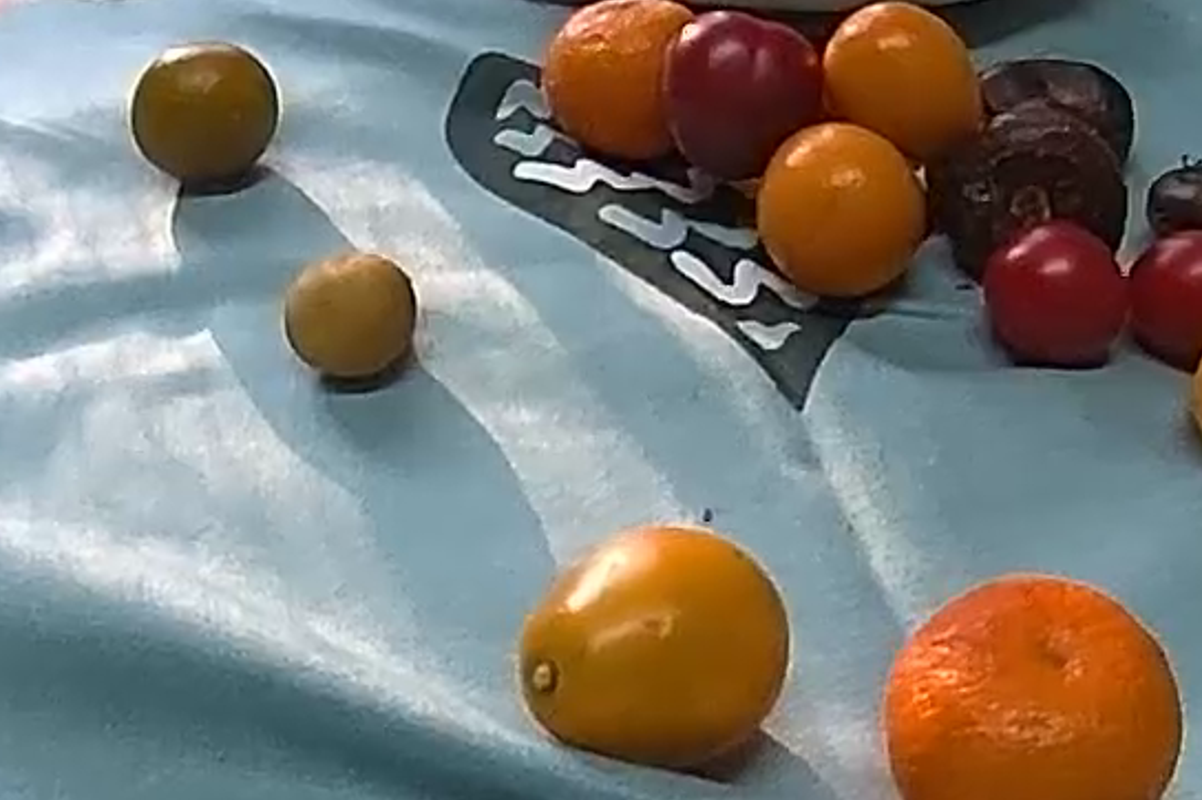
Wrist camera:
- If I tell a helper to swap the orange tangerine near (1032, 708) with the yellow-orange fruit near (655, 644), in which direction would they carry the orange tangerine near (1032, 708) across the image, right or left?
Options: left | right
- left
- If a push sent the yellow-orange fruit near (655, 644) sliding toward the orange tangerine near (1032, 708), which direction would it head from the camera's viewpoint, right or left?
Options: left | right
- right
